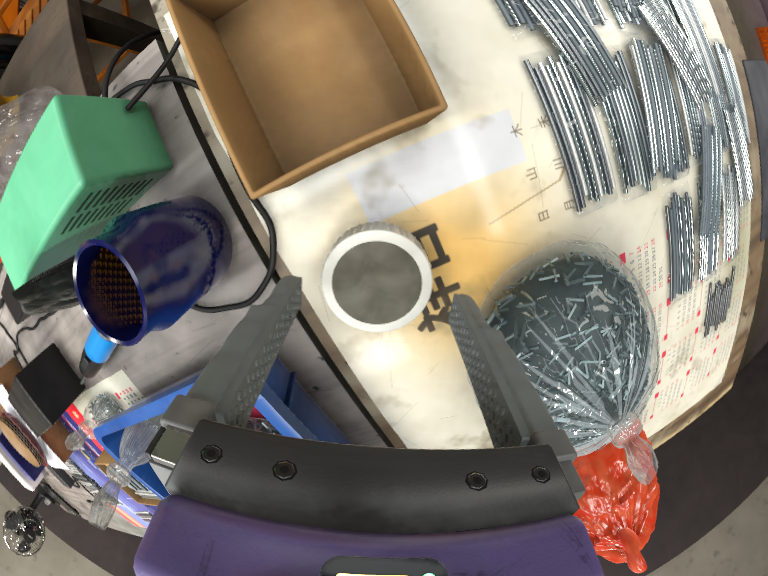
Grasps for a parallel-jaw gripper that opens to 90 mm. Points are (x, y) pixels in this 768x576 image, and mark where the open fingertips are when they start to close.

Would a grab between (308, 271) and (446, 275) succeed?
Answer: Yes

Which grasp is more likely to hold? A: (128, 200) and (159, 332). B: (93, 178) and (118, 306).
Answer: A

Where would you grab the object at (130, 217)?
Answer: [[110, 201], [179, 340]]

